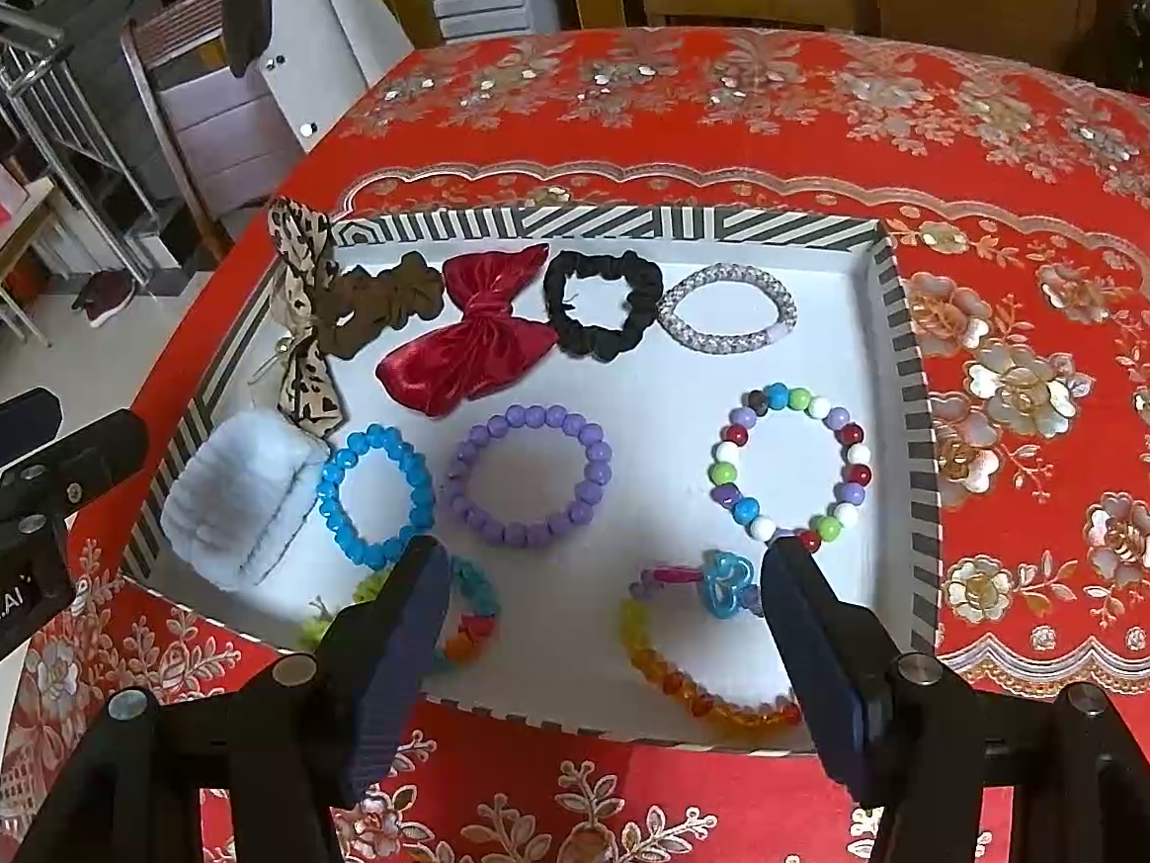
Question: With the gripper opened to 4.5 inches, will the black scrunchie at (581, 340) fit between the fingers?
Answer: Yes

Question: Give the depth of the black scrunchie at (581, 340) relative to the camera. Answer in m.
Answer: 0.277 meters

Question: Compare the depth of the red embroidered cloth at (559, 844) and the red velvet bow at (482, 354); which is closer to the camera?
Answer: The red embroidered cloth

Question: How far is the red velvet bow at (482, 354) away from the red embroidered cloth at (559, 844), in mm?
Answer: 200 millimeters

